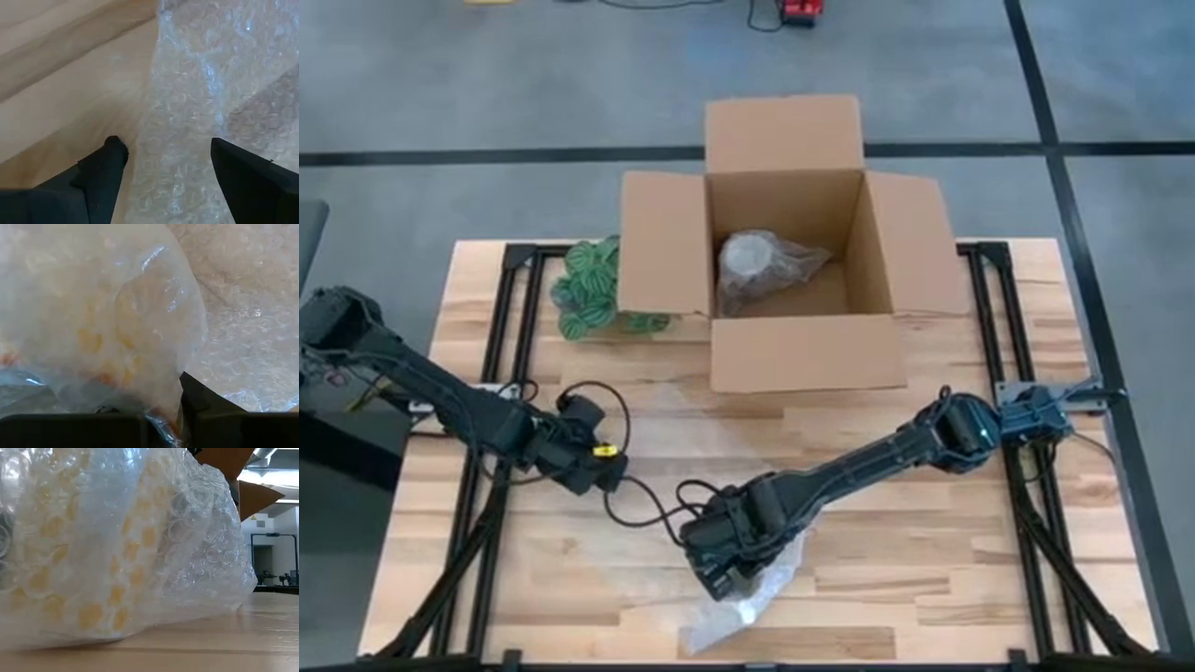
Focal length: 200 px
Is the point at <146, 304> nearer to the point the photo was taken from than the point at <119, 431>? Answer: no
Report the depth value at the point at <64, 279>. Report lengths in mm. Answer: 136mm
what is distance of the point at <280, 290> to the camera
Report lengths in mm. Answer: 119mm
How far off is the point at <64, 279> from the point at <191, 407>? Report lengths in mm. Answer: 120mm
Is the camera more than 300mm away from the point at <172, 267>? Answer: no
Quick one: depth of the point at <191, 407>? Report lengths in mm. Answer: 63mm
